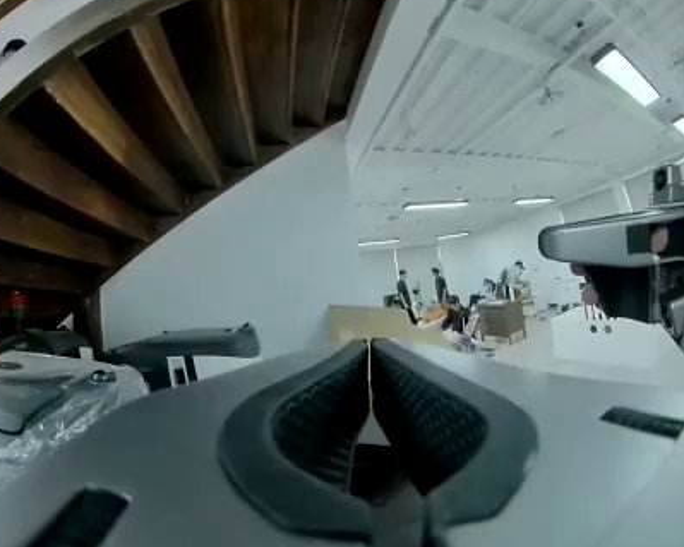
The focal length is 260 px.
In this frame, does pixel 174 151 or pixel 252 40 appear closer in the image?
pixel 252 40

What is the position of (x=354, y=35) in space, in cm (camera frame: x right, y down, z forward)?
(4.6, -121.2, 96.8)

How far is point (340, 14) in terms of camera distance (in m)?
0.738

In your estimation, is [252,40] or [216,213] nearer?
[252,40]

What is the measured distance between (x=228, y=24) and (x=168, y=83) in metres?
0.281

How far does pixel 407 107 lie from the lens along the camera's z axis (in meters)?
1.685

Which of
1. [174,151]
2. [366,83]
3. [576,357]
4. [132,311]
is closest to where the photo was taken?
[174,151]

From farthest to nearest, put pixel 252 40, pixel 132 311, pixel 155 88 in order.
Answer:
pixel 132 311 > pixel 252 40 > pixel 155 88

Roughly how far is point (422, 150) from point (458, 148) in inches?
16.64

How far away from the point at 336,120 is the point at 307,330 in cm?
144.9

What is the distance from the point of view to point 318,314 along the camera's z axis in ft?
5.506

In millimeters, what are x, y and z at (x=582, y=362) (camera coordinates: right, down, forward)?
(2974, 1302, 2546)

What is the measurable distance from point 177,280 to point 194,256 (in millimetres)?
180

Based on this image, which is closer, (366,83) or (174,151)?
(174,151)

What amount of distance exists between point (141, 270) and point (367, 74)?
1.764 metres

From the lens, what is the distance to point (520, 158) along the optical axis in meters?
2.593

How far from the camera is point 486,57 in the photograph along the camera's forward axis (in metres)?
1.140

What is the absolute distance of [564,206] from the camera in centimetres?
427.9

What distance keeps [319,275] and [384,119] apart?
1150mm

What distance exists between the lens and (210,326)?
1504 mm

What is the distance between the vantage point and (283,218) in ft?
5.292

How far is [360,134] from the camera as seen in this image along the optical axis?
5.574ft

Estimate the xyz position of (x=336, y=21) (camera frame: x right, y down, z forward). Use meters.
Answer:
(-0.039, -1.062, 0.773)
